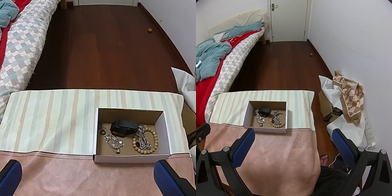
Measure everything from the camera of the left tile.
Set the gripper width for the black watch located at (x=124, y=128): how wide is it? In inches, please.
Roughly 2.7in.

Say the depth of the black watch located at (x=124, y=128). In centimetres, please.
Depth: 39.1cm.

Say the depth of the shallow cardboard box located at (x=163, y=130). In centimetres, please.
Close to 37.4cm.

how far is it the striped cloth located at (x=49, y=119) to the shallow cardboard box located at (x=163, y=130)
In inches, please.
Looks like 12.4in.

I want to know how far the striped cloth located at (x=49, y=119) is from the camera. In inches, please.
Close to 18.1in.

